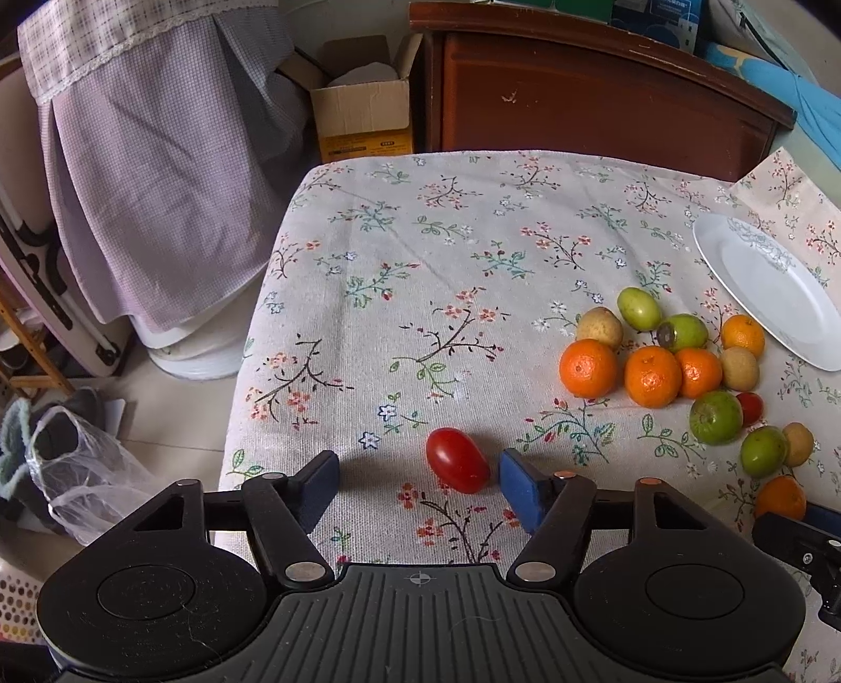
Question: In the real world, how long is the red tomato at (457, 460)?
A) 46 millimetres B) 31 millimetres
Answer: B

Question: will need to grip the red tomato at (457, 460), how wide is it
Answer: 20 millimetres

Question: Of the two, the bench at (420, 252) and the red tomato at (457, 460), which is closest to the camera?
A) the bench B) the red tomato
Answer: B

